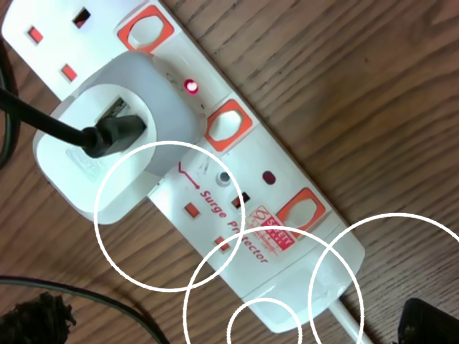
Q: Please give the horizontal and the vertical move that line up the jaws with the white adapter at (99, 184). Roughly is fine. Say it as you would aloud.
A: fifty-five millimetres to the left and fifteen millimetres up
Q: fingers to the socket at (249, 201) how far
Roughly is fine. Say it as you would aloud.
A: seventy-three millimetres
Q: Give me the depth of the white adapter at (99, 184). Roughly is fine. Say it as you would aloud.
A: one hundred thirty-eight millimetres
